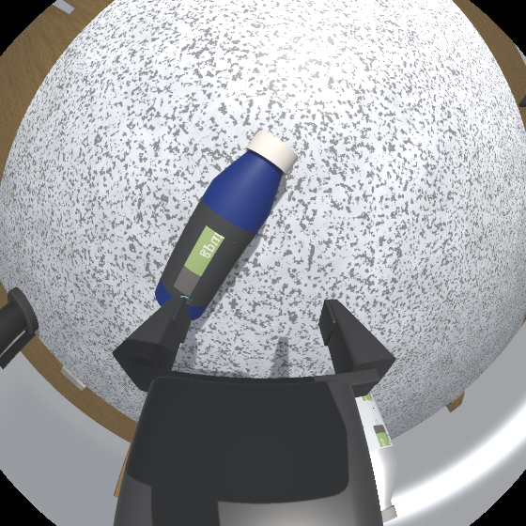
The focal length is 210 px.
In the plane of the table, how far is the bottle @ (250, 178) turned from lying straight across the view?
56°.

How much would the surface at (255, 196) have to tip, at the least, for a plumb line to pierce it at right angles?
27°.

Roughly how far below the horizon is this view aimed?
68°.

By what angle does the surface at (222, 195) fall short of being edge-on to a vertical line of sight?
66°.

